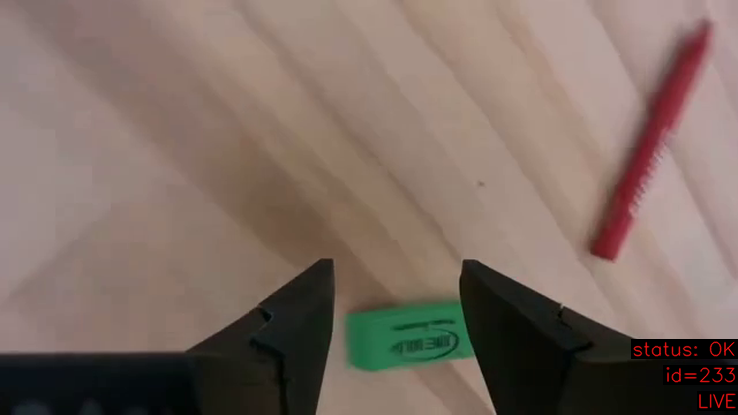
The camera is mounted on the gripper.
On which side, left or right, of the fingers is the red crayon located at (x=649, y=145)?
right
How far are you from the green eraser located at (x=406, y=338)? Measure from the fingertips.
roughly 3.2 cm
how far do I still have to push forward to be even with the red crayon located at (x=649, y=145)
roughly 3.6 cm
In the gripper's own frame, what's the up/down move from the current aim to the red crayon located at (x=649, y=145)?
up 3.0 cm
